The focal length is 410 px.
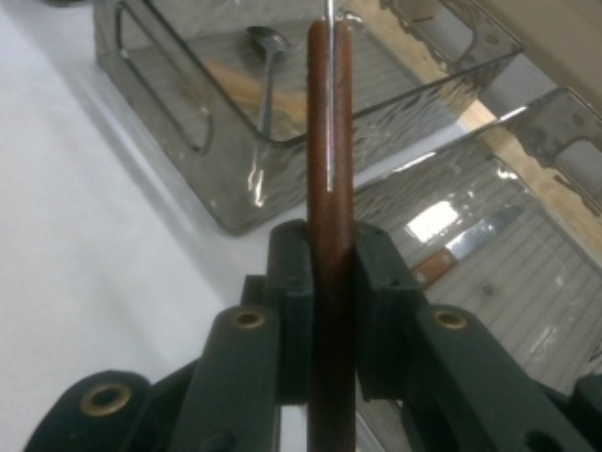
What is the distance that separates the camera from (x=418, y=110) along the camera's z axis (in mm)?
249

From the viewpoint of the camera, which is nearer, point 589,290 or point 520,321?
point 520,321

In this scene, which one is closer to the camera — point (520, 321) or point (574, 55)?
point (520, 321)

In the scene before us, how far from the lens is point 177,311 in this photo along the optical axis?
19.0cm

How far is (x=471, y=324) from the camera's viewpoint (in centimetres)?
7.0

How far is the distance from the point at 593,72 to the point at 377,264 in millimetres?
1529

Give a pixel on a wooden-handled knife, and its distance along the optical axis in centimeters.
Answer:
(465, 249), 28.5 centimeters

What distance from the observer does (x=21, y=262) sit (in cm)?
17.5

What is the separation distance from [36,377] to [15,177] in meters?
0.097

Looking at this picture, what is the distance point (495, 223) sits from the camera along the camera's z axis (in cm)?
31.2

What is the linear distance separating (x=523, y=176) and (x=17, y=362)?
0.369m

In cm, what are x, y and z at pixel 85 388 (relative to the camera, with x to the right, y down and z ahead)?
(-3.1, 2.3, 5.7)

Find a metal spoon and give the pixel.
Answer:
(269, 42)

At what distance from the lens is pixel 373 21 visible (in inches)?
15.12

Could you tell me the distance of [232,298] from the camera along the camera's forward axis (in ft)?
0.666

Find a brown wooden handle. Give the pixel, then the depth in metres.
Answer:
(330,142), 0.092 metres

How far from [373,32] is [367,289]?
37.1 cm

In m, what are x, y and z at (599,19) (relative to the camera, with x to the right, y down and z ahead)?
(0.853, -0.590, 1.191)

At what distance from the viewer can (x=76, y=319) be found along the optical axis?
0.564ft

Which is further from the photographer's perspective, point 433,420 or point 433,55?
point 433,55
